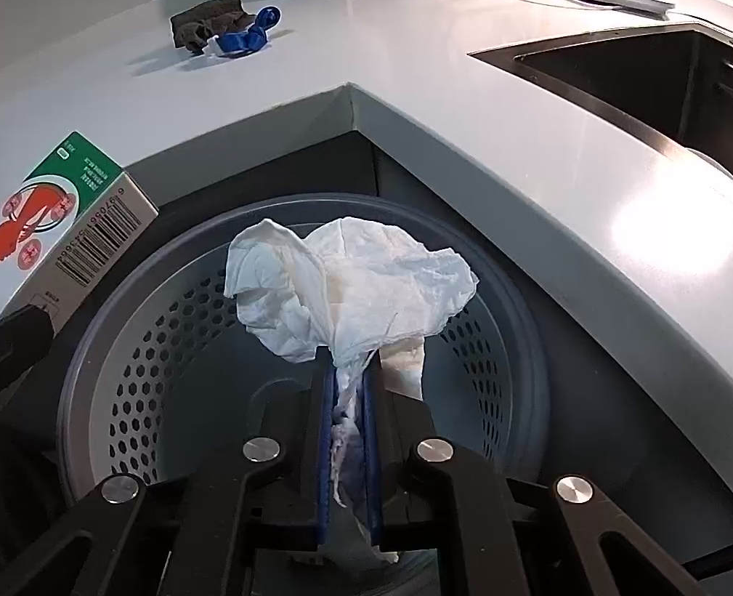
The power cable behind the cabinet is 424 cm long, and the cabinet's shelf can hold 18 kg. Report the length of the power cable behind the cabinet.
The power cable behind the cabinet is 424 cm long.
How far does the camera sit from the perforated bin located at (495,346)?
Approx. 234 millimetres.
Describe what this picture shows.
A black gripper holds a crumpled white tissue over a round grey bin set beside a white countertop with a dark sink.
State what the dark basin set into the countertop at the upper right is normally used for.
It is a sink, normally used for washing things with water.
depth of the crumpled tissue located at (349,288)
Approx. 119 millimetres.
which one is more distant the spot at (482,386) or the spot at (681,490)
The spot at (482,386).
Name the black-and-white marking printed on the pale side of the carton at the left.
A barcode
